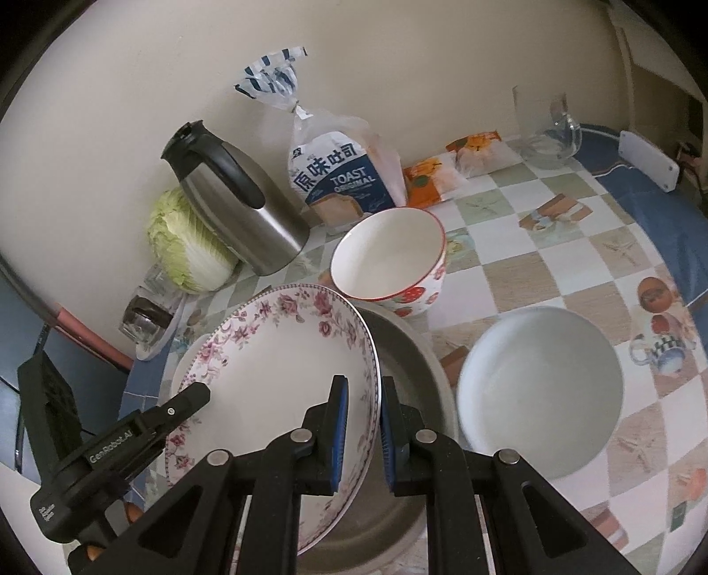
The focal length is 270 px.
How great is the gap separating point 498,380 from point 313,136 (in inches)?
12.70

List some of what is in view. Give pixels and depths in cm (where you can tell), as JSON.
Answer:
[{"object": "glass mug", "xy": [544, 128]}, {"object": "steel basin", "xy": [407, 354], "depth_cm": 18.5}, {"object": "plain white bowl", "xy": [540, 389], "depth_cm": 15.9}, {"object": "strawberry-patterned bowl", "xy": [390, 261], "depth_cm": 29.8}]

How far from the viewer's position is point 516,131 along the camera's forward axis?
0.345m

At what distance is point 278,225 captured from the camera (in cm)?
38.9

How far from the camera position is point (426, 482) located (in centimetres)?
6.4

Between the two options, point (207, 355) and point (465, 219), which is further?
point (465, 219)

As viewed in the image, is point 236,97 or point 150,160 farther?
point 150,160

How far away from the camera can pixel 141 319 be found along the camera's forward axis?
48.6 cm

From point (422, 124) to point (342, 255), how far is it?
297mm

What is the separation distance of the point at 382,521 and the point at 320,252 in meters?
0.350

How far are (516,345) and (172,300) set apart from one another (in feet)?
2.324

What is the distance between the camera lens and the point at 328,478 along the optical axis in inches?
2.52

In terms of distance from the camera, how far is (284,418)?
15.7cm

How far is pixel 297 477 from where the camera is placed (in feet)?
0.209

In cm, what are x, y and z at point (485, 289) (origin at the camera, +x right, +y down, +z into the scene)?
(12.3, -2.1, 24.3)

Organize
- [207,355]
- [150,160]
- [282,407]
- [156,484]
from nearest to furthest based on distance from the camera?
[282,407]
[207,355]
[156,484]
[150,160]

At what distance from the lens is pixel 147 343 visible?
0.517 m

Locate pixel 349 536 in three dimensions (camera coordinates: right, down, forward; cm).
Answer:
(-0.7, 16.7, 15.0)
